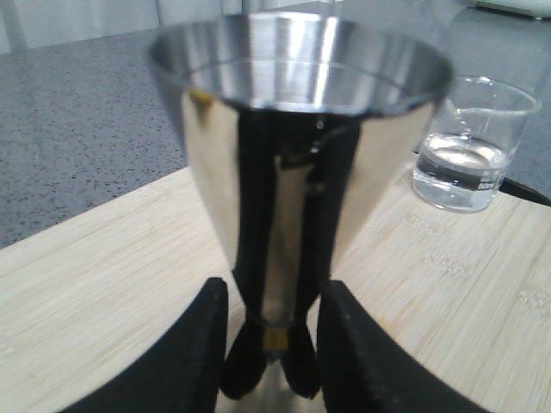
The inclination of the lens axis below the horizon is 37°.
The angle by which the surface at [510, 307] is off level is 1°.
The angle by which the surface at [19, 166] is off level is 0°.
